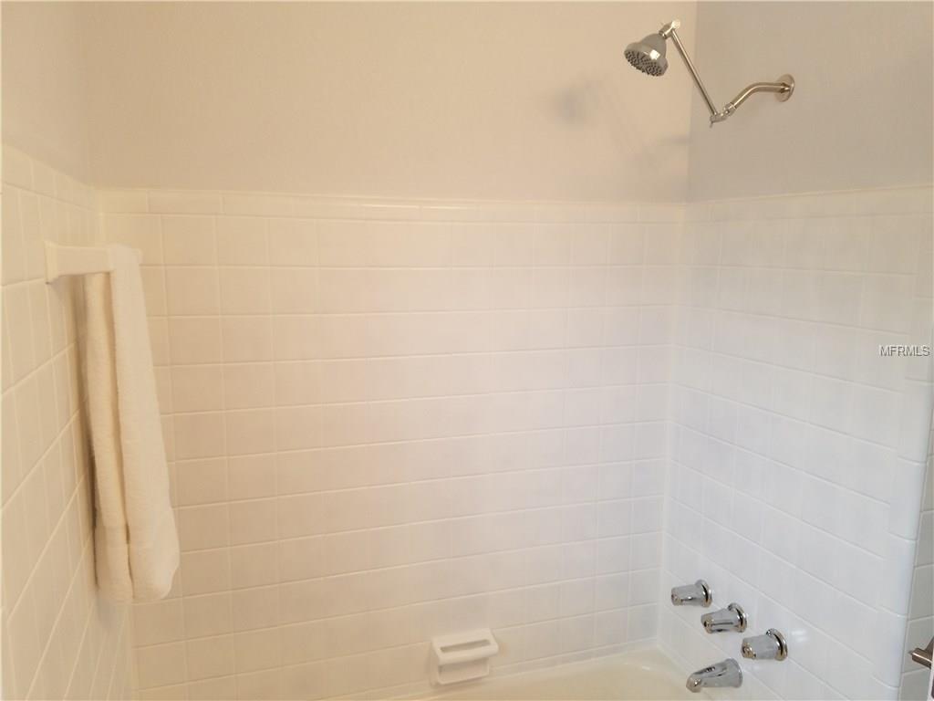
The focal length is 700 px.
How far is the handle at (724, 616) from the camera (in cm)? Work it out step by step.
Opposite edges: (701, 619), (747, 618)
Physical size ≈ 11.8 cm
Apparent size = sqrt((747 - 701)^2 + (619 - 618)^2) = 46 px
Depth = focal length * physical size / apparent size = 700 * 11.8 / 46 = 179.6 cm
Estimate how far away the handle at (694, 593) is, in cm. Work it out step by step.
Opposite edges: (670, 594), (712, 594)
Physical size ≈ 11.4 cm
Apparent size = 712 - 670 = 42 px
Depth = focal length * physical size / apparent size = 700 * 11.4 / 42 = 190.0 cm
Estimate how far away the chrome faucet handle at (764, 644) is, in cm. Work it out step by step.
Opposite edges: (740, 647), (787, 647)
Physical size ≈ 11.2 cm
Apparent size = 787 - 740 = 47 px
Depth = focal length * physical size / apparent size = 700 * 11.2 / 47 = 166.8 cm
